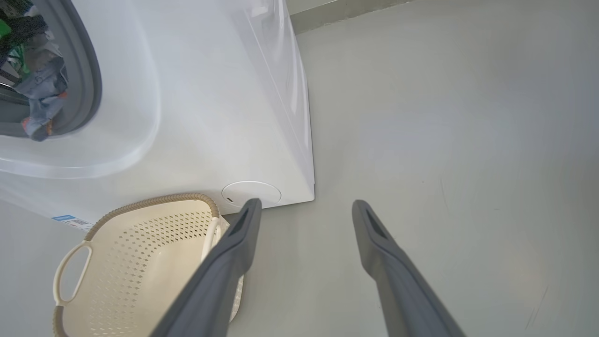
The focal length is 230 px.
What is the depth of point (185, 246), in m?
0.482
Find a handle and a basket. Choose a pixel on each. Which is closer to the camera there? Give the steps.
Handle: at (61, 302), depth ≈ 33.2 cm
Basket: at (150, 241), depth ≈ 47.1 cm
Depths: 33.2 < 47.1
Closer to the camera: handle
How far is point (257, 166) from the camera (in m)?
0.339
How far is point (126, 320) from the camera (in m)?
0.406
